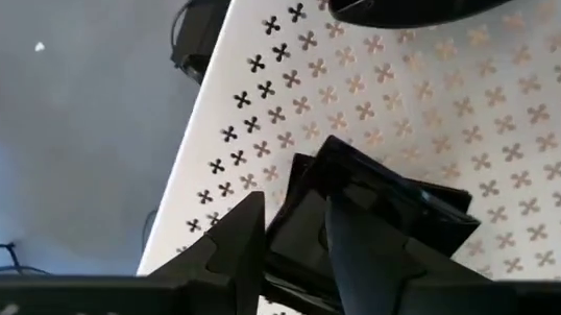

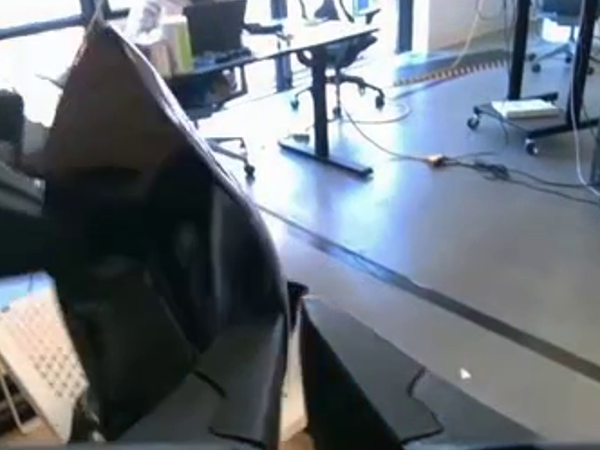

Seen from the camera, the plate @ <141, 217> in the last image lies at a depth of fourteen centimetres.
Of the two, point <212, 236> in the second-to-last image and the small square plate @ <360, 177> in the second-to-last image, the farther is the small square plate @ <360, 177> in the second-to-last image.
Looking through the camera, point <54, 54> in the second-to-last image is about one hundred twenty-six centimetres away.
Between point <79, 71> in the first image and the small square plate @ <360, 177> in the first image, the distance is one hundred forty-four centimetres.
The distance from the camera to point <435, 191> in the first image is twelve centimetres.
